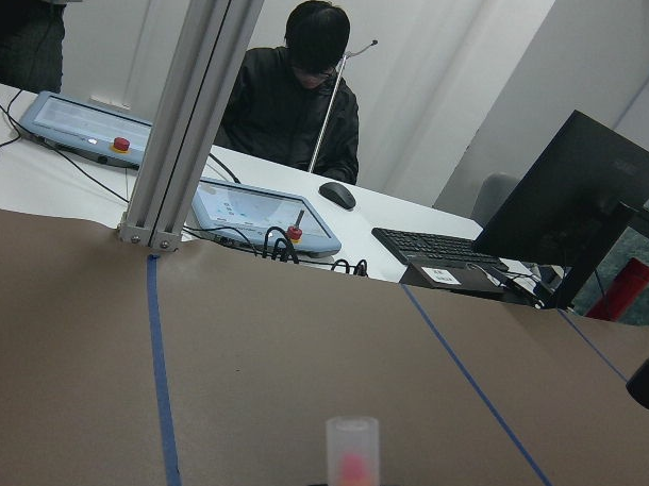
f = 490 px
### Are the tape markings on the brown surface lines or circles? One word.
Lines

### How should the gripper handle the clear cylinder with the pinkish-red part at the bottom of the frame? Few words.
Grip gently by the sides, don't squeeze hard

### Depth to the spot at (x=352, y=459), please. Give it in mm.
148

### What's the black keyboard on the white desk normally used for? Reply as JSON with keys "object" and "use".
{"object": "keyboard", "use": "typing input into a computer"}

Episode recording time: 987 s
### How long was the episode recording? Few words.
987 s

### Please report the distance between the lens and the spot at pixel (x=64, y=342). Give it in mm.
412

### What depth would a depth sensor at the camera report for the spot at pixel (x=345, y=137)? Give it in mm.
1760

